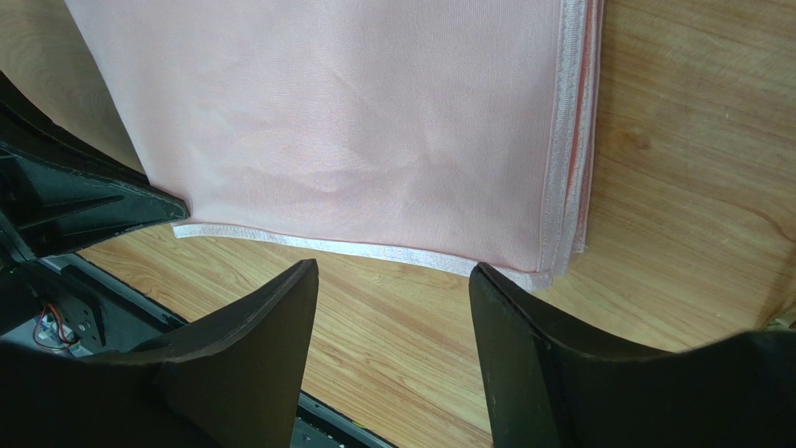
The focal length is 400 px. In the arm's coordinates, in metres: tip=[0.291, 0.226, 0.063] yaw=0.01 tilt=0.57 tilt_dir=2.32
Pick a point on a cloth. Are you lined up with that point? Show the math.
Cloth: at (365, 128)
Spot straight below the gripper: (432, 217)
Gap right in the image ≈ -0.033 m
Gap up in the image ≈ 0.039 m
Image right, in the arm's axes = (cos(yaw), sin(yaw)) = (cos(0.01), sin(0.01)) = (1.000, 0.010)
Image up, in the arm's axes = (-sin(yaw), cos(yaw)) = (-0.010, 1.000)
Move = gap right · image right + gap up · image up = -0.033 · (1.000, 0.010) + 0.039 · (-0.010, 1.000) = (-0.033, 0.039) m
New position = tip + move = (0.291, 0.226) + (-0.033, 0.039) = (0.258, 0.265) m
Distance to move = √((-0.033)² + 0.039²) = 0.051 m
Lined up (within 0.02 m)? 0.051 ≥ 0.02, so no
